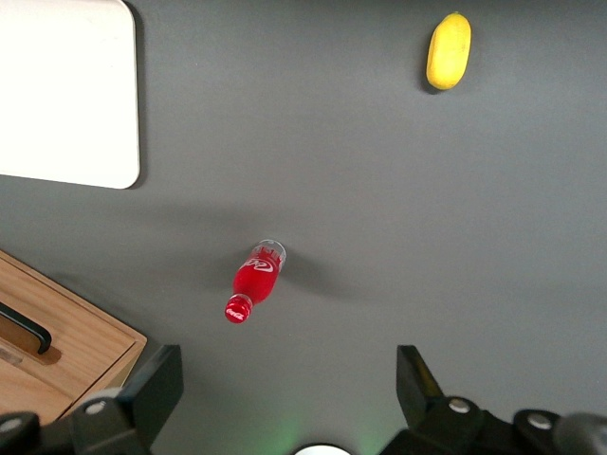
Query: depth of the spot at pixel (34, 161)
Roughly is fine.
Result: 58cm
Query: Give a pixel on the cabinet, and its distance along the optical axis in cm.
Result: (82, 354), 55cm
